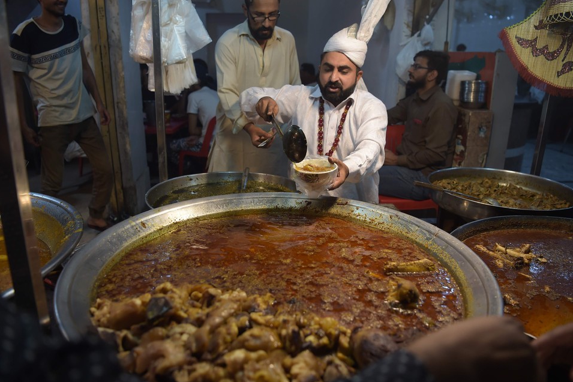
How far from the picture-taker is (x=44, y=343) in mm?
733

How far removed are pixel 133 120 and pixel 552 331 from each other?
5381 mm

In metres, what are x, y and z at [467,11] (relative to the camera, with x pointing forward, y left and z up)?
(14.17, -6.37, 6.34)

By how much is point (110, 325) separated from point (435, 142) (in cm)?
426

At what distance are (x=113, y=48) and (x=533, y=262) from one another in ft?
16.0

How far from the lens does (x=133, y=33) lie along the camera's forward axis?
10.0 feet

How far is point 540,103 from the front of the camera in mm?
10505

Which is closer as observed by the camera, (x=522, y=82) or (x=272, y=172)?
(x=272, y=172)

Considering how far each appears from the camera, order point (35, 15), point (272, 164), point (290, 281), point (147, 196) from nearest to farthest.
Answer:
1. point (290, 281)
2. point (147, 196)
3. point (272, 164)
4. point (35, 15)

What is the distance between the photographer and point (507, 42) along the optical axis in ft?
11.2

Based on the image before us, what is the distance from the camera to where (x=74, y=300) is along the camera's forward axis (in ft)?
4.09

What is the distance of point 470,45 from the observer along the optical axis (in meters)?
14.4

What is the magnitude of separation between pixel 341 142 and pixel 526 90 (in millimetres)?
11090

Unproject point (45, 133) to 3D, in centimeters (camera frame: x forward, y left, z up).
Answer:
(455, 270, 64)

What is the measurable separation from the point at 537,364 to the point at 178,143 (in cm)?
626

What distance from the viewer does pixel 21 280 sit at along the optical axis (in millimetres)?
989

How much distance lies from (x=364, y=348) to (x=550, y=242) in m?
1.79

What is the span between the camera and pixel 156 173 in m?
7.51

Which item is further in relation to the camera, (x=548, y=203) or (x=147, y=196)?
(x=548, y=203)

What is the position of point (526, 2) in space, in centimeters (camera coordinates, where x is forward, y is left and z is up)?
(1307, -781, 614)

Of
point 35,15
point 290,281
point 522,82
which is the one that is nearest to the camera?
point 290,281

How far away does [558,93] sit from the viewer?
344 cm

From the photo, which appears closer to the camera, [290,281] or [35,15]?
[290,281]
